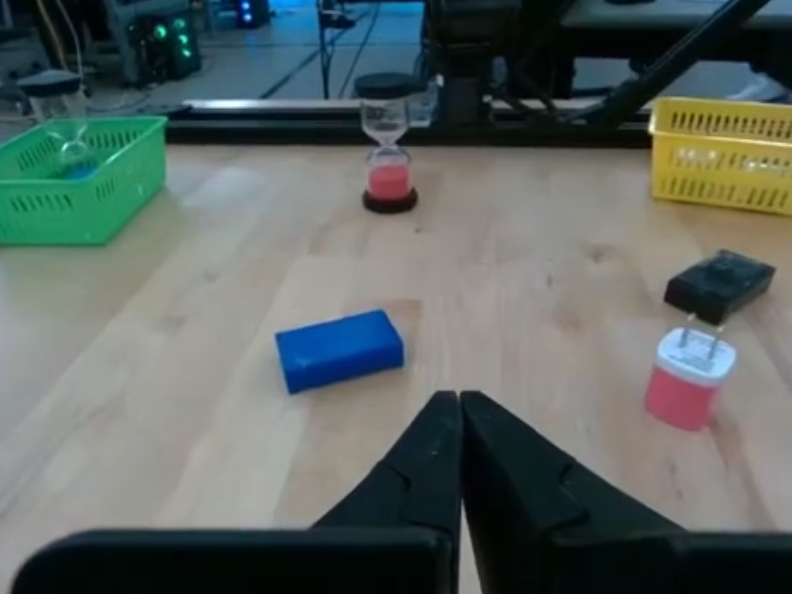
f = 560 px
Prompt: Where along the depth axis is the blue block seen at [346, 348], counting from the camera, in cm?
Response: Close to 28.4 cm.

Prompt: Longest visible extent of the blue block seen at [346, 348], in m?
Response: Probably 0.061 m.

